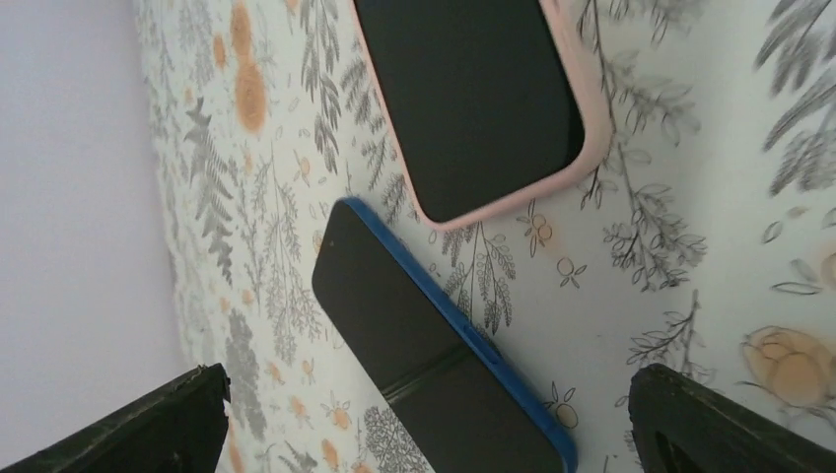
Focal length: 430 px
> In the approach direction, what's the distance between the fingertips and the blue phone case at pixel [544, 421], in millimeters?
About 32 mm.
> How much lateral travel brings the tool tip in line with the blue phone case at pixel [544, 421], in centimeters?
Right by 4.0 cm.
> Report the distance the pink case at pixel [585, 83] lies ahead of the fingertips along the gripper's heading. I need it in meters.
About 0.050 m.
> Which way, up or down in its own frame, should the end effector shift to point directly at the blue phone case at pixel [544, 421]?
Down.
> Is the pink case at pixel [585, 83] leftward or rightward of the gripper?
Right.
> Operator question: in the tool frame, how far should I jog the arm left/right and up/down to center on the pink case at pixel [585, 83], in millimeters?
Right by 42 mm; up by 60 mm.
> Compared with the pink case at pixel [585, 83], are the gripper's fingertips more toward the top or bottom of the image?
Bottom.
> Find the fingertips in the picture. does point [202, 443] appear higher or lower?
Lower.
